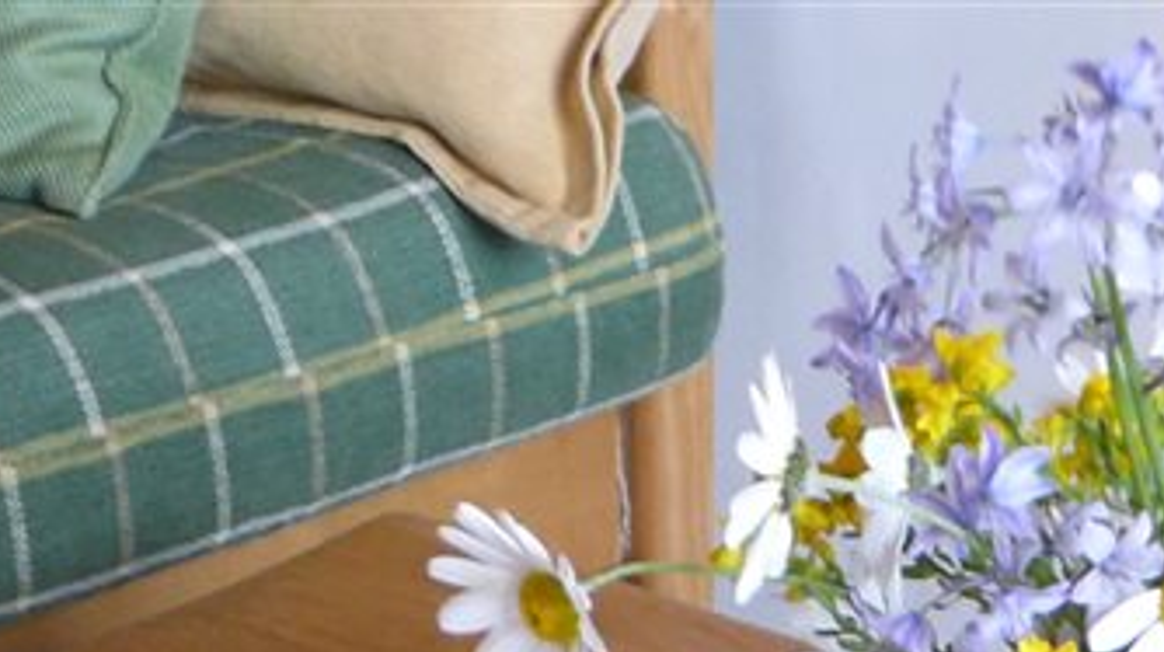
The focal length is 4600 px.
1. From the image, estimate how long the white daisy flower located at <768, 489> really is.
0.06 meters
